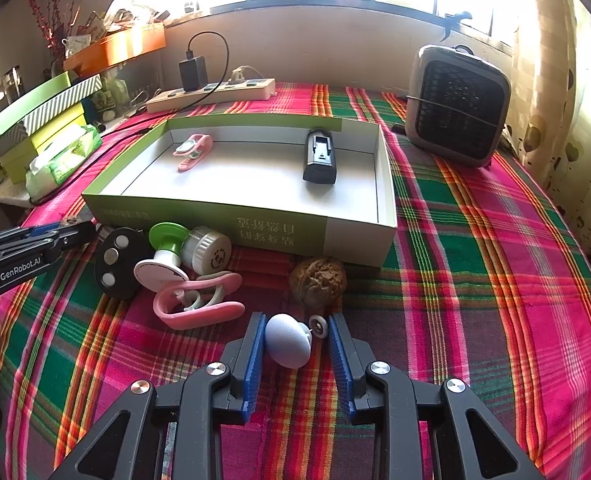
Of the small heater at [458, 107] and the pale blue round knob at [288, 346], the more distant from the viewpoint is the small heater.
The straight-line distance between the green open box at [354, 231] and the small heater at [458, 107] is 206mm.
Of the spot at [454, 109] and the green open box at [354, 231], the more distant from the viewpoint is the spot at [454, 109].
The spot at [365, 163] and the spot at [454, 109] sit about 122mm from each other.
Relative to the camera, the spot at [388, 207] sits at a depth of 146mm.
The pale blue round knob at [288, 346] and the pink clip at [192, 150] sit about 203mm from each other.
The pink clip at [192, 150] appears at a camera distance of 221mm.
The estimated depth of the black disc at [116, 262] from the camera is 126mm.
